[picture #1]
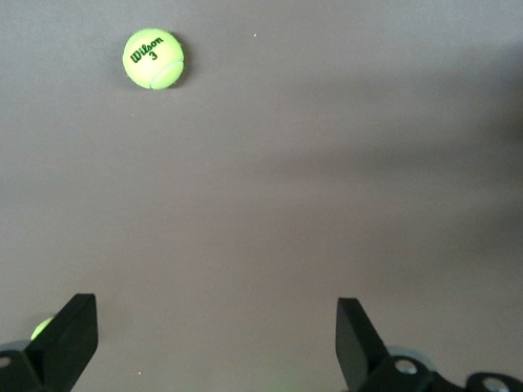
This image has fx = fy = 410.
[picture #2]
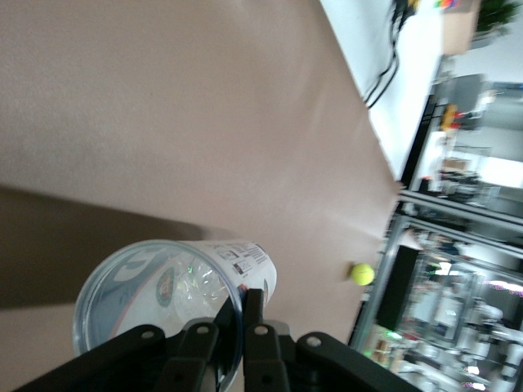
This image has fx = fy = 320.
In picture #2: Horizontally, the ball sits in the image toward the right.
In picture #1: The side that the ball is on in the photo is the left.
